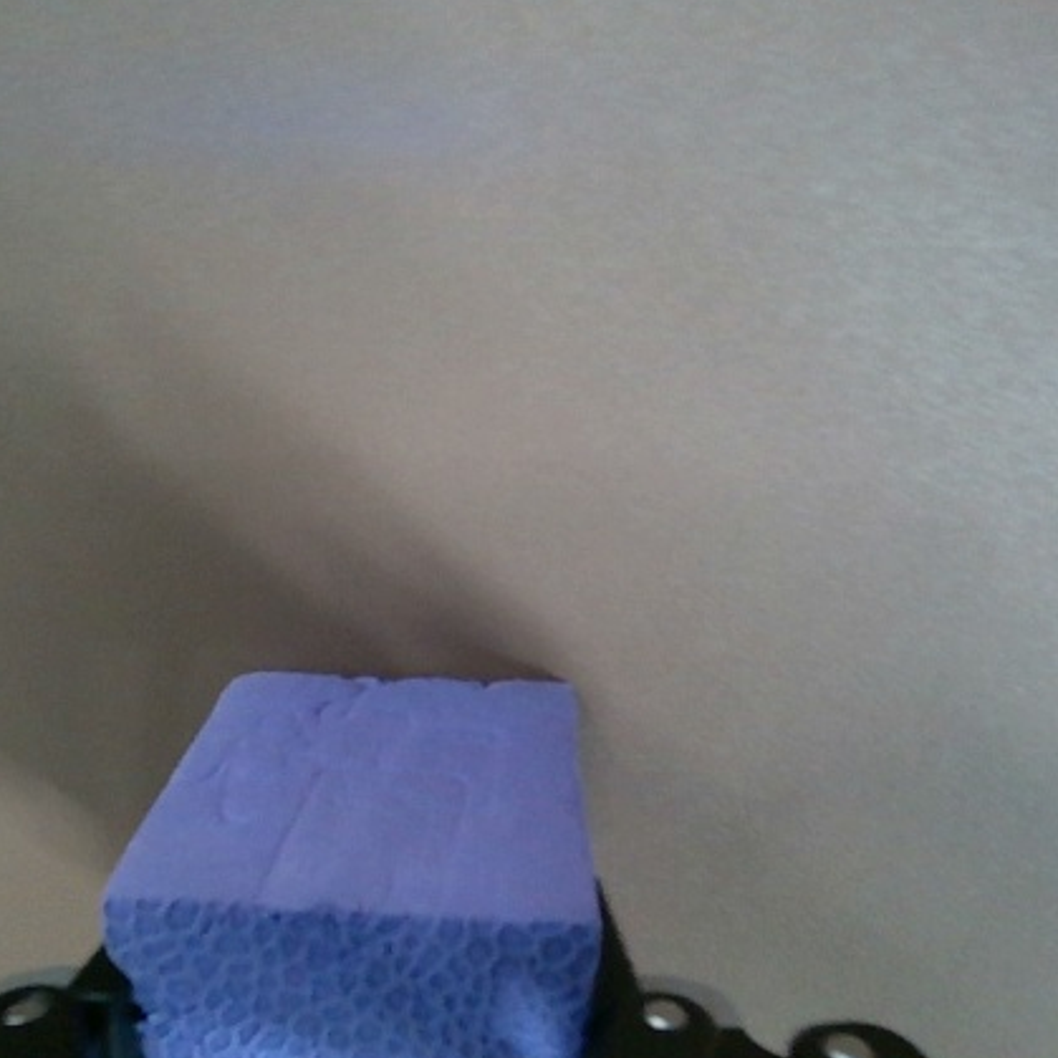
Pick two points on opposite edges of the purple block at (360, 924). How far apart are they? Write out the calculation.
Physical size ≈ 5.8 cm
Opposite edges: (107, 924), (597, 924)
Size in the image = 597 − 107 = 490 px
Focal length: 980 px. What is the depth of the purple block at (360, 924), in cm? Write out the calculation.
Distance from the camera = focal length × physical size ÷ size in the image = 980 × 5.8 ÷ 490 = 11.6 cm
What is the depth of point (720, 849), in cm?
17.4
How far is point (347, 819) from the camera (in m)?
0.130
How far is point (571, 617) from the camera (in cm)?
16.0
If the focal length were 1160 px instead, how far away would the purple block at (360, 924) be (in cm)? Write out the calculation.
Distance from the camera = focal length × physical size ÷ size in the image = 1160 × 5.8 ÷ 490 = 13.7 cm
